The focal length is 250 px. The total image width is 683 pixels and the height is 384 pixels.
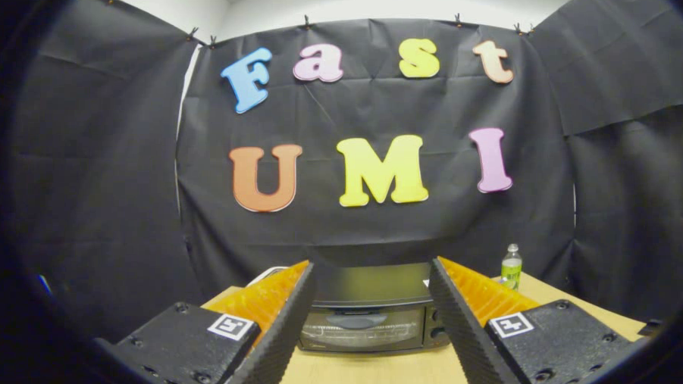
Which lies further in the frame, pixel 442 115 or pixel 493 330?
pixel 442 115

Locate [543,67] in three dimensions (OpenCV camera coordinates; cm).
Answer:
(110.0, -78.0, 85.3)

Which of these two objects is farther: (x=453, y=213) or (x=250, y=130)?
(x=250, y=130)

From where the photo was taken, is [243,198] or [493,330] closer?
[493,330]

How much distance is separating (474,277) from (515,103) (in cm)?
120.0

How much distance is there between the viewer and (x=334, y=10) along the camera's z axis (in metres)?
1.160

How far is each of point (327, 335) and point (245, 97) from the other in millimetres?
1181

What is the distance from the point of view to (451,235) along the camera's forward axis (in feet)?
2.877

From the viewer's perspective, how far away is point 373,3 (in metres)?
1.136

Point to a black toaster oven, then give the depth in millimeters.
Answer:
(368, 316), 377 millimeters

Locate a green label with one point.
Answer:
(511, 267)

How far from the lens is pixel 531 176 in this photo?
853 millimetres

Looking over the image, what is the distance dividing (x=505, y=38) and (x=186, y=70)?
73.23 inches

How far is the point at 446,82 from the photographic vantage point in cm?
100.7

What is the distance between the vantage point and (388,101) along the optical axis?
1.018 meters

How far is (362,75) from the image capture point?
1050mm

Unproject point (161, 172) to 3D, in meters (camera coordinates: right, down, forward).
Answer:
(-0.804, -0.078, 0.884)

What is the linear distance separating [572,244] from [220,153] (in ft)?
5.591

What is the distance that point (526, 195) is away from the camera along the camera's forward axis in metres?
0.847
